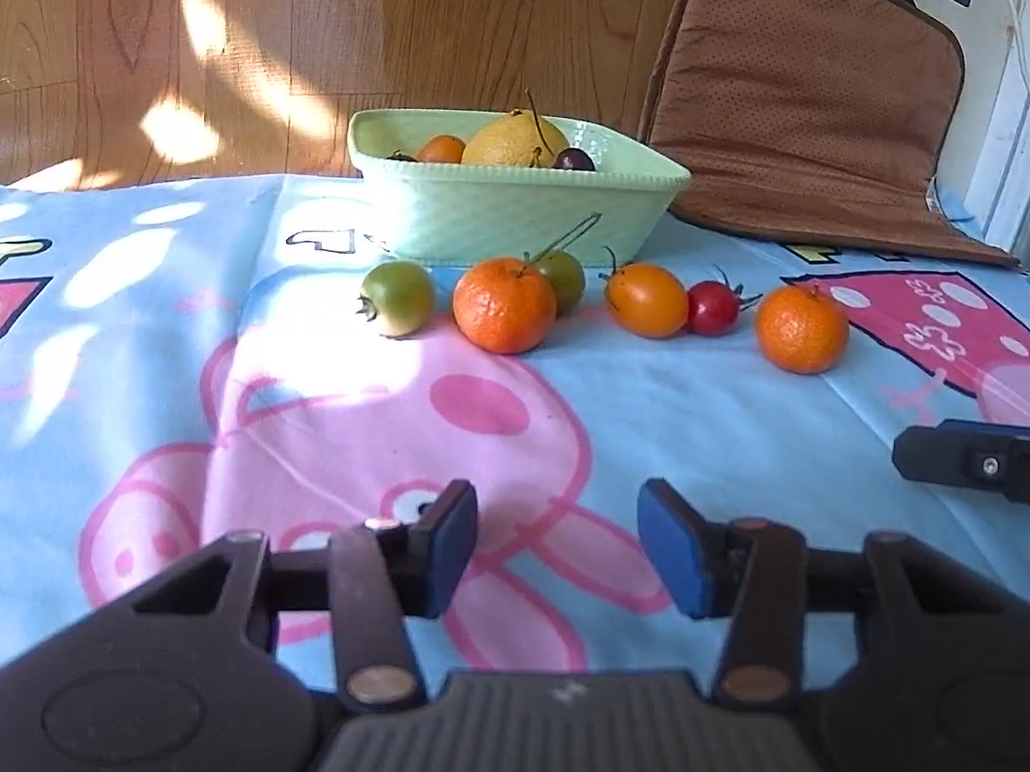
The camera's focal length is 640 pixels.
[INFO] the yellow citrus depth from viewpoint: 35.1cm
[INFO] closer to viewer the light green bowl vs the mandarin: the mandarin
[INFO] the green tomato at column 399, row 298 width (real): 2.8cm
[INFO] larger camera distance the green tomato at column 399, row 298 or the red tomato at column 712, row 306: the red tomato
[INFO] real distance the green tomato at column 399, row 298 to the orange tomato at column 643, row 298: 10.0cm
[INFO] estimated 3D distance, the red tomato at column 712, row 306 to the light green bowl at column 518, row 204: 10.0cm
